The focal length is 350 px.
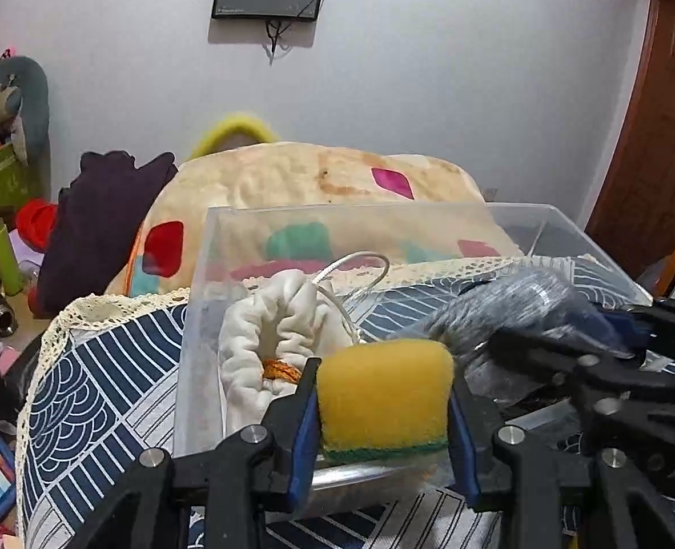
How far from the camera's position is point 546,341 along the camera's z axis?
0.113 metres

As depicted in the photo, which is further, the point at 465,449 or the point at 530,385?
the point at 530,385

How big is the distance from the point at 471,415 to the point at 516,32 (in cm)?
183.6

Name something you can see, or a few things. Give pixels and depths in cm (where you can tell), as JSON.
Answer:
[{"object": "cream blanket", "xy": [324, 179], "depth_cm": 64.7}, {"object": "yellow sponge", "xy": [385, 397], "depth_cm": 9.4}, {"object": "clear plastic box", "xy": [324, 213]}, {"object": "white ruffled cloth", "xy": [280, 333], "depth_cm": 13.2}, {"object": "bag", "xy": [502, 311], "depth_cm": 13.6}, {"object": "blue-and-white patterned cloth", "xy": [96, 397], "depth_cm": 17.4}]

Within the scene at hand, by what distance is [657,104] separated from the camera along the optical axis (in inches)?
48.07

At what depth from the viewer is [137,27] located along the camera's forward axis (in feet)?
3.107

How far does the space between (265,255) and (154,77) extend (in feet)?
4.440

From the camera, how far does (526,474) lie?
57mm

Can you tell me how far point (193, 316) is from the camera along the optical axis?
13.4 cm

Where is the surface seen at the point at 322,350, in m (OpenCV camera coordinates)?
(-0.007, 0.032, 0.147)

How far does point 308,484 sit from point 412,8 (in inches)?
62.59

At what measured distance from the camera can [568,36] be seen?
1238 millimetres

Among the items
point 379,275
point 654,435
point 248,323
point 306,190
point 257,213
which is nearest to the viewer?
point 654,435

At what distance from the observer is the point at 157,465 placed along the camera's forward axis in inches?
2.63

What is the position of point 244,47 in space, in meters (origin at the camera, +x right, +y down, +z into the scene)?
(-0.389, -0.869, 1.123)

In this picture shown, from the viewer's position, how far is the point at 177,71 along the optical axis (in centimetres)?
111.0

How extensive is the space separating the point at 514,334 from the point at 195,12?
1.480m

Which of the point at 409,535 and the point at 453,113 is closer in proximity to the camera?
the point at 409,535
